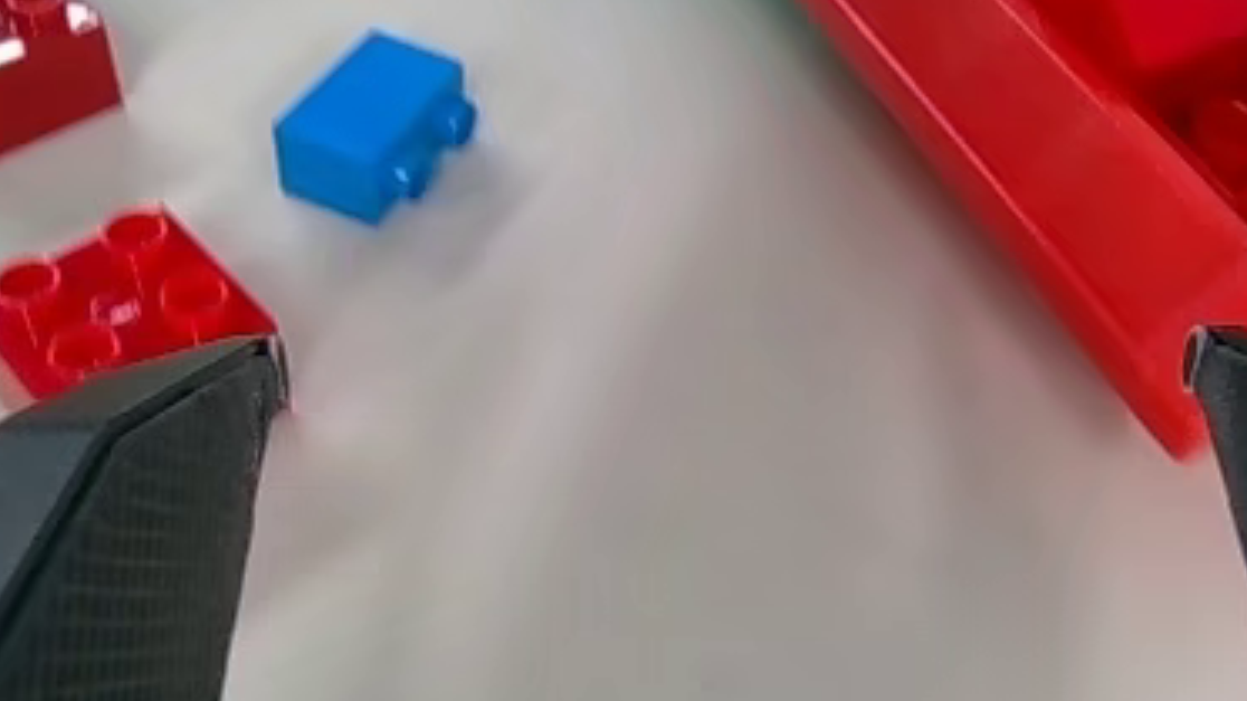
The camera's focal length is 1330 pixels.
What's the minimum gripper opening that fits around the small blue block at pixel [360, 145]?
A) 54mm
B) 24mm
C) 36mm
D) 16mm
C)
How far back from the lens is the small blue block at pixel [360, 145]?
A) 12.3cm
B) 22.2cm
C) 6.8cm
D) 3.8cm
B)
